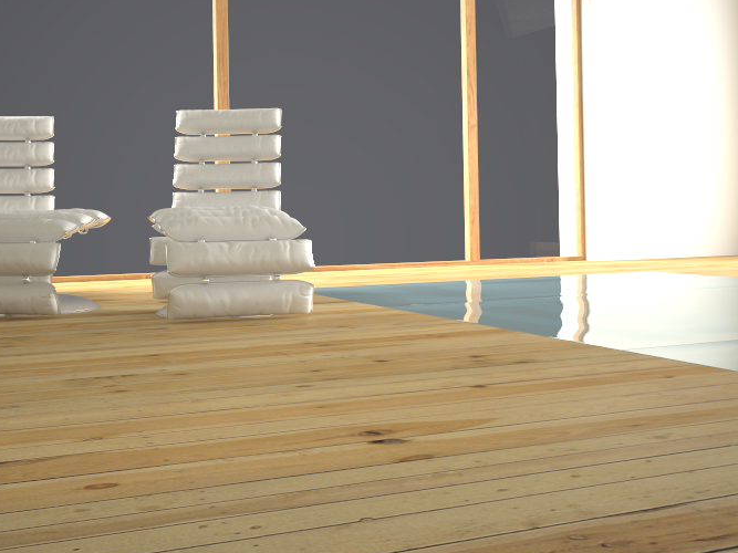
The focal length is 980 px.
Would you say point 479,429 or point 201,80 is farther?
point 201,80

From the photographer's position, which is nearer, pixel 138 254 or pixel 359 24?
pixel 138 254

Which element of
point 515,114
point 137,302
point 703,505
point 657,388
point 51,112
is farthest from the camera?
point 515,114

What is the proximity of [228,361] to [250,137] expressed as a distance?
2601mm

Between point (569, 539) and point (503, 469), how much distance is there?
0.33 m

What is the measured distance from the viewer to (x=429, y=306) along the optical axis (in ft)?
13.6

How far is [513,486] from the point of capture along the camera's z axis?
1.50m

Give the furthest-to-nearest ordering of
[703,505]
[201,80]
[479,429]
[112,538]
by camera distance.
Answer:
[201,80] → [479,429] → [703,505] → [112,538]

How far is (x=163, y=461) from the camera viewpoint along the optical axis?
164 centimetres

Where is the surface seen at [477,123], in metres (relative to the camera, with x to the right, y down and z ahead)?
(0.78, -1.11, 7.11)

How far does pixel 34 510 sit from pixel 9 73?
15.8ft

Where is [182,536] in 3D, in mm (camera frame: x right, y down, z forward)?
(-239, 331, 1267)

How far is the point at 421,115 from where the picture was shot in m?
6.89

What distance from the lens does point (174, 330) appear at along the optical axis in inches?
135

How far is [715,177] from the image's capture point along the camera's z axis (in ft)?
26.0

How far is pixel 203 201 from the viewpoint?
16.4 feet

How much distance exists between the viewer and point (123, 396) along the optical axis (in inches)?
86.9

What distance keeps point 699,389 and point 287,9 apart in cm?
477

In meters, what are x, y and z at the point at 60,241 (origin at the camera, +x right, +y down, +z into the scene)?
(-1.87, -0.21, 5.82)

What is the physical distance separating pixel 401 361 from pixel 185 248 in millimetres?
1230

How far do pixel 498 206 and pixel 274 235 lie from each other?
366 cm

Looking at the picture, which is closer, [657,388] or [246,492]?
[246,492]

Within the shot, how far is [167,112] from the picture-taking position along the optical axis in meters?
6.07
